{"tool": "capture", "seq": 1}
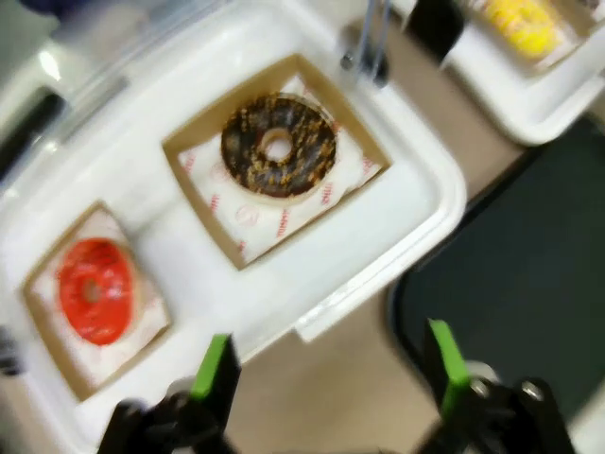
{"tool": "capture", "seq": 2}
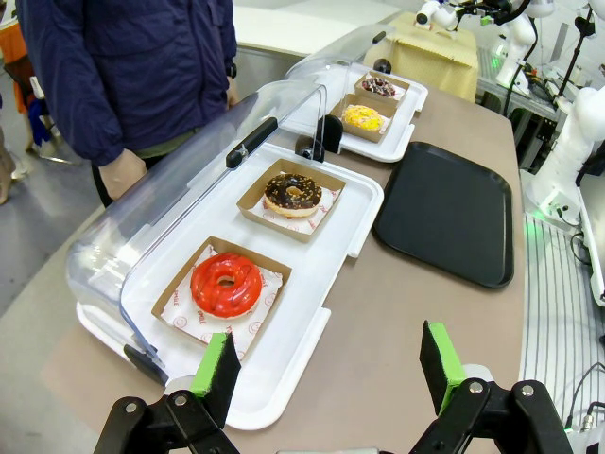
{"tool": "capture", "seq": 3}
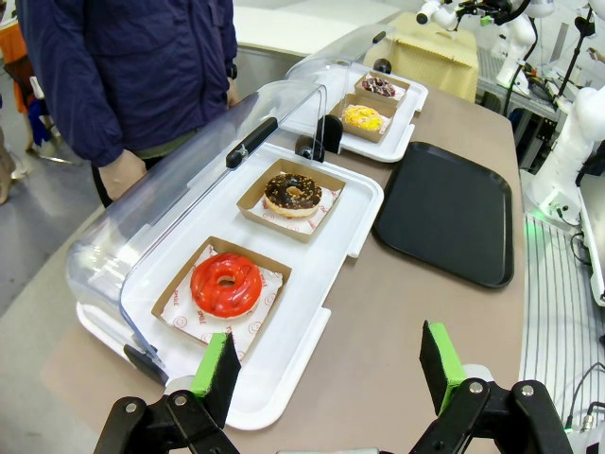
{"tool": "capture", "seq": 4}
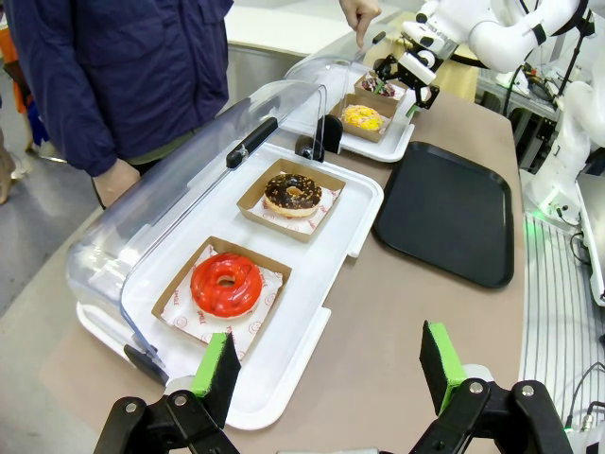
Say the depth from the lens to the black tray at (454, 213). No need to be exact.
60 centimeters.
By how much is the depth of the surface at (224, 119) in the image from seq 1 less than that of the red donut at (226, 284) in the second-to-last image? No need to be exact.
15 centimeters.
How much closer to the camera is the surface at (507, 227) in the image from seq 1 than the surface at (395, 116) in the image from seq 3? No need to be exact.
54 centimeters.
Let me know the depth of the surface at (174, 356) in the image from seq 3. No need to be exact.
38 centimeters.
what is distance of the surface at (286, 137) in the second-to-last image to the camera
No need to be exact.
70 centimeters.
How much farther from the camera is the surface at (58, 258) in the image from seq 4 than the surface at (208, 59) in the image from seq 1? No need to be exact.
118 centimeters.
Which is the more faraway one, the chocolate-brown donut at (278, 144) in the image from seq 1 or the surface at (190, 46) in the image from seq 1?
The surface at (190, 46) in the image from seq 1.
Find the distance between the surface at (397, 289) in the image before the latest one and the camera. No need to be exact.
48 centimeters.
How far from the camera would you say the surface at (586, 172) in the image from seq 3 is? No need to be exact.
75 centimeters.
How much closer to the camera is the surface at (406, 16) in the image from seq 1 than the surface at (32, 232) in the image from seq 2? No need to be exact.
129 centimeters.
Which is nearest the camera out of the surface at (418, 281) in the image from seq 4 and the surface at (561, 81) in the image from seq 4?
The surface at (418, 281) in the image from seq 4.
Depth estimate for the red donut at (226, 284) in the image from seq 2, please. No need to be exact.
43 centimeters.
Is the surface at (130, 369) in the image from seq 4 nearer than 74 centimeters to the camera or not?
Yes.
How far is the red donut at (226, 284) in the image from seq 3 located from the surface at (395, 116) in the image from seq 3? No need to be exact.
62 centimeters.
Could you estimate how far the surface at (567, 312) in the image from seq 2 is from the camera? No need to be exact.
63 centimeters.
